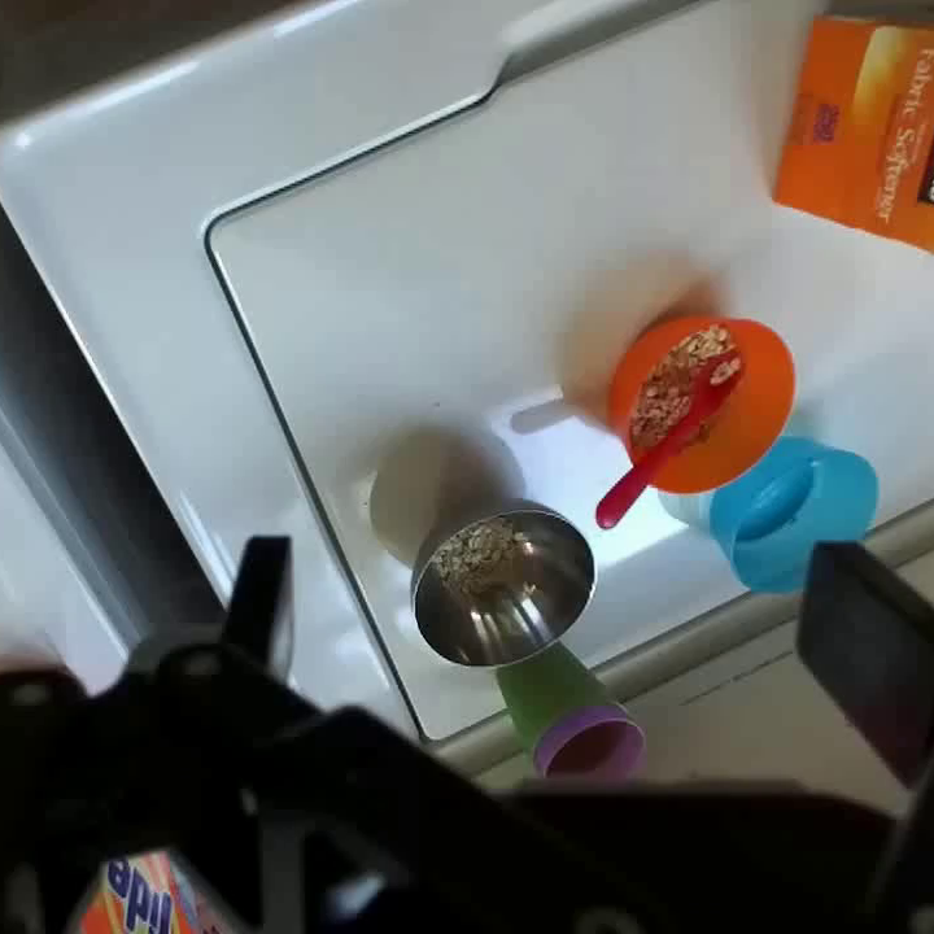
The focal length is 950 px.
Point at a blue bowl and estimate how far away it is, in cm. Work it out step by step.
Position in the image: (811, 519)
Endpoints: (730, 562), (860, 457)
Span in the image = sqrt((860 - 730)**2 + (562 - 457)**2) = 167 px
True span ~ 11.6 cm
Distance = focal length * true span / span in the image = 950 * 11.6 / 167 = 66.0 cm
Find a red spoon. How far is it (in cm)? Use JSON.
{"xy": [668, 445], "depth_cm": 61.8}
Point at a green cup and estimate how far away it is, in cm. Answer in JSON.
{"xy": [545, 688], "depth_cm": 67.8}
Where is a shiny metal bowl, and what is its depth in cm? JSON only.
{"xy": [519, 623], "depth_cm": 65.0}
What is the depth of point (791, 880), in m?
0.08
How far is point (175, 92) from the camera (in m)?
0.47
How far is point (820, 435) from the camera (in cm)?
69.9
